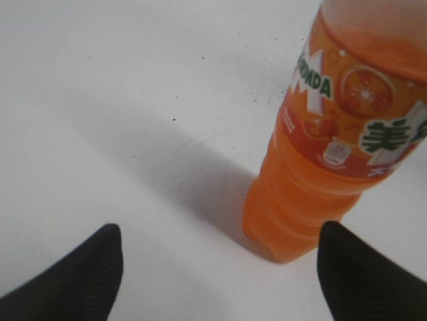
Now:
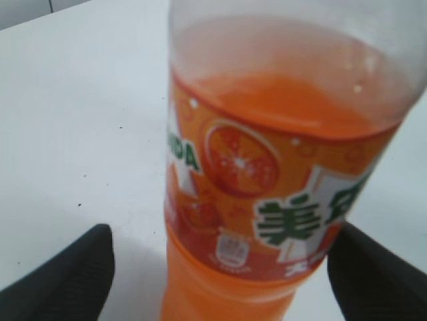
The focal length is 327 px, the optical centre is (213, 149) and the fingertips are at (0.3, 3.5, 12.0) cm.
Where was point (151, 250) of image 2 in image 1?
[230, 161]
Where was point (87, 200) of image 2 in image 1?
[179, 117]
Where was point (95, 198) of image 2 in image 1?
[185, 116]
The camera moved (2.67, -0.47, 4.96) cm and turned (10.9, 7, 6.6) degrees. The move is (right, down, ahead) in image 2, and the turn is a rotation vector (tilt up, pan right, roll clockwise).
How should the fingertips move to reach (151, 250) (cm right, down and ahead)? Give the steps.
Match in image 1: (230, 161)
Lens distortion: small
Corrected for the turn = (230, 161) rotated by (-10.9, -7, -6.6) degrees = (195, 225)
Disparity in x = 195 - 151 = 44 px
Pixels from centre = 195 - 213 = -18 px
Depth = (focal length * move right - pixels from centre * move ahead) / disparity = (327 * 2.67 - (-18) * 4.96) / 44 = (873.09 - (-89.28)) / 44 = 962.37 / 44 = 21.9 cm
Right of the camera = (x - centre x) * depth / focal length = (151 - 213) * 21.9 / 327 = -4.2 cm
Down from the camera = (y - centre y) * depth / focal length = (250 - 149) * 21.9 / 327 = 6.8 cm
Offset = (right, down, depth) - fingertips = (-4.2, 6.8, 21.9) - (0.3, 3.5, 12.0) = (-4.5, 3.3, 9.9) cm
Between the fingers? no
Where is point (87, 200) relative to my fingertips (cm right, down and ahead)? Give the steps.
Match in image 1: (179, 117)
Lens distortion: small
Corrected for the turn = (179, 117) rotated by (-10.9, -7, -6.6) degrees = (138, 186)
Disparity in x = 138 - 87 = 51 px
Pixels from centre = 138 - 213 = -75 px
Depth = (focal length * move right - pixels from centre * move ahead) / disparity = (327 * 2.67 - (-75) * 4.96) / 51 = (873.09 - (-372)) / 51 = 1245.09 / 51 = 24.4 cm
Right of the camera = (x - centre x) * depth / focal length = (87 - 213) * 24.4 / 327 = -9.4 cm
Down from the camera = (y - centre y) * depth / focal length = (200 - 149) * 24.4 / 327 = 3.8 cm
Offset = (right, down, depth) - fingertips = (-9.4, 3.8, 24.4) - (0.3, 3.5, 12.0) = (-9.7, 0.3, 12.4) cm
Between the fingers? no
